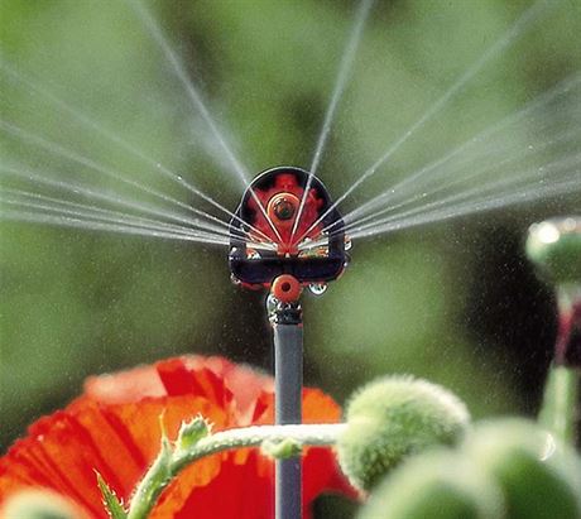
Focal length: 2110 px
**Question:** Give me the depth of the green flower bud at pixel (395, 426). Use inches.
**Answer:** 17.8

**Question:** Depth of the metal sprinkler stake at pixel (287, 280) from the viewer in inches?
**Answer:** 24.8

**Question:** Give an estimate of the distance between the metal sprinkler stake at pixel (287, 280) and the green flower bud at pixel (395, 426). Use inches.
**Answer:** 7.1

**Question:** What distance is there between the point at (565, 368) and the point at (279, 304) in inches?
**Answer:** 5.8

**Question:** What is the Euclidean distance between the point at (332, 230) and the point at (382, 409) in inches?
**Answer:** 7.1

**Question:** What's the distance to the point at (382, 409) from the camera position in inches?
**Answer:** 18.0

